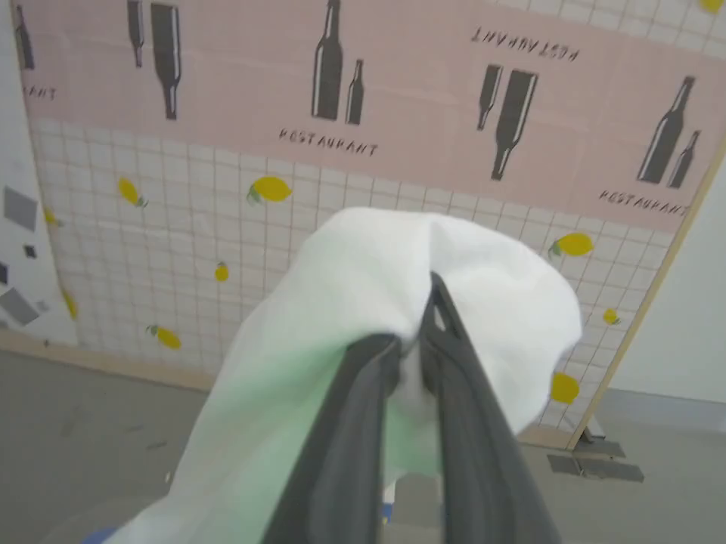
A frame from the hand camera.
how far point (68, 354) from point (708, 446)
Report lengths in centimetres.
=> 178.1 cm
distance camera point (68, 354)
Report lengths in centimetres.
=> 97.6 cm
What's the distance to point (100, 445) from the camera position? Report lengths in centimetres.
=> 82.7 cm
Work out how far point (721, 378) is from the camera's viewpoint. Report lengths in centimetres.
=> 99.3 cm
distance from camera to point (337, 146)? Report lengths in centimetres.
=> 65.5 cm
